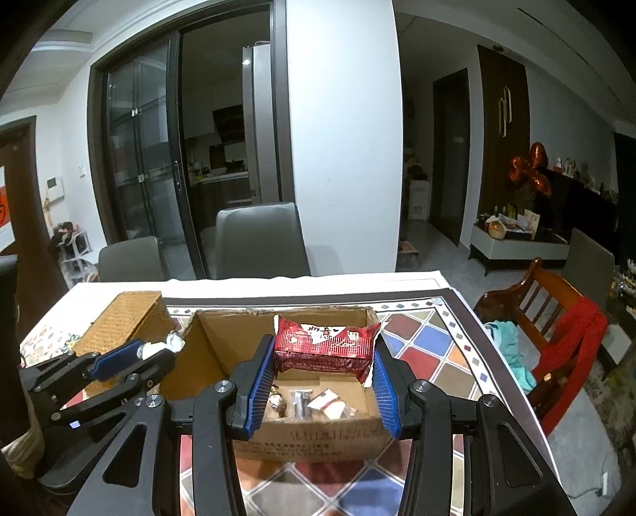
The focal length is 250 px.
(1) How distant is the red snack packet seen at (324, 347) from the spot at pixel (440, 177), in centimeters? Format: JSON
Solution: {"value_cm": 346.0}
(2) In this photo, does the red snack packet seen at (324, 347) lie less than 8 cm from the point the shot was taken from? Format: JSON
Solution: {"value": false}
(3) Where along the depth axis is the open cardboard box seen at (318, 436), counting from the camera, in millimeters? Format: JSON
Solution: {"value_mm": 183}
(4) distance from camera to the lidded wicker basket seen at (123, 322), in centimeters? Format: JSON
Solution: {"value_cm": 35.5}
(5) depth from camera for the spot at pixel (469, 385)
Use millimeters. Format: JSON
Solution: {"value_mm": 324}
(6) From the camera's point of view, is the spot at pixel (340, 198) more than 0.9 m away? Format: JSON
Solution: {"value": true}
